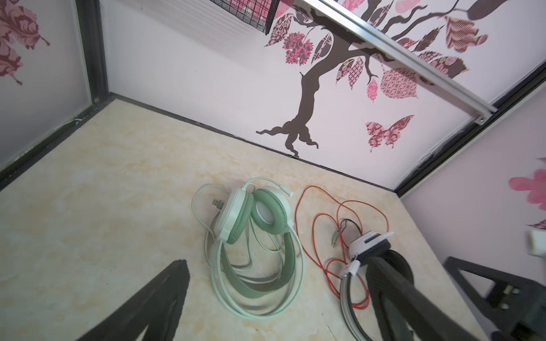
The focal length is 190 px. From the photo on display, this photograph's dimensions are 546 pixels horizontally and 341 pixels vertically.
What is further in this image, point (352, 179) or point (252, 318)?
point (352, 179)

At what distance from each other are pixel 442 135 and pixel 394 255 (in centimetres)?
59.1

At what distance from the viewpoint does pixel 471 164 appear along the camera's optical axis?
27.88 inches

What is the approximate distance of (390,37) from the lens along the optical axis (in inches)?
20.83

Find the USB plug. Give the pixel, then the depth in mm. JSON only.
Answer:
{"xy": [217, 203], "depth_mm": 435}

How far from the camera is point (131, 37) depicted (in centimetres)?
48.7

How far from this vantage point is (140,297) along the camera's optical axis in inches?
2.62

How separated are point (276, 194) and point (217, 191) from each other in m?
0.163

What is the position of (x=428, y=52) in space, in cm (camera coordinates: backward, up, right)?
(-56.0, 30.1, 44.8)

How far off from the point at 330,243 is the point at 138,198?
46.0 cm

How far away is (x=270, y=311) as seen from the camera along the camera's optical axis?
34.5 centimetres

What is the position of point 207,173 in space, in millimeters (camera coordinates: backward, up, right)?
(-498, -27, -178)

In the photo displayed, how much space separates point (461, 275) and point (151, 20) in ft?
2.497

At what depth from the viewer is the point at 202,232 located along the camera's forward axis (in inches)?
15.34

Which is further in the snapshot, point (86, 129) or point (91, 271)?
point (86, 129)

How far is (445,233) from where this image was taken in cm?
72.6

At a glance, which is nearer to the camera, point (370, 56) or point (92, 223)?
point (92, 223)

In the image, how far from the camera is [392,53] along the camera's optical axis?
0.522m
